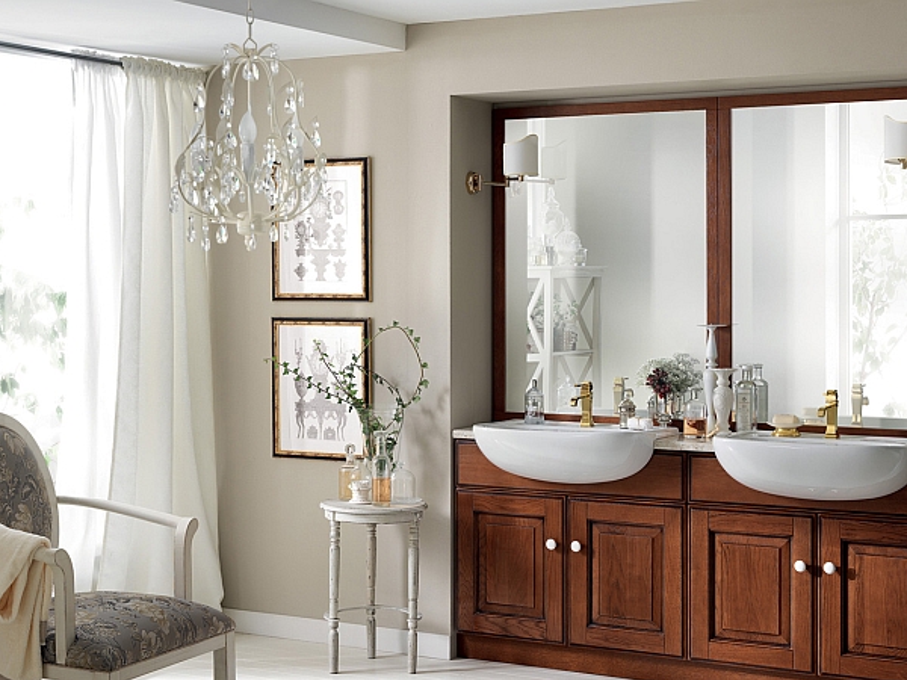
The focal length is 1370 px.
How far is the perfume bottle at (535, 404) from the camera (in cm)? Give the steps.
Endpoints: (534, 378), (534, 424)
True size ≈ 18.8 cm
Size in pixels = 424 - 378 = 46 px
Distance = focal length × true size / size in pixels = 1370 × 18.8 / 46 = 559.9 cm
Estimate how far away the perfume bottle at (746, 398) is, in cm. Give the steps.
Endpoints: (745, 364), (746, 432)
True size ≈ 25.3 cm
Size in pixels = √((746 - 745)² + (432 - 364)²) = 68 px
Distance = focal length × true size / size in pixels = 1370 × 25.3 / 68 = 509.7 cm
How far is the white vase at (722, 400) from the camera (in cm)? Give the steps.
Endpoints: (722, 368), (721, 432)
True size ≈ 24.0 cm
Size in pixels = √((722 - 721)² + (432 - 368)²) = 64 px
Distance = focal length × true size / size in pixels = 1370 × 24.0 / 64 = 513.8 cm
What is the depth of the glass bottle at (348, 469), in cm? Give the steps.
Endpoints: (350, 443), (347, 501)
True size ≈ 22.4 cm
Size in pixels = √((350 - 347)² + (501 - 443)²) = 58 px
Distance = focal length × true size / size in pixels = 1370 × 22.4 / 58 = 529.1 cm
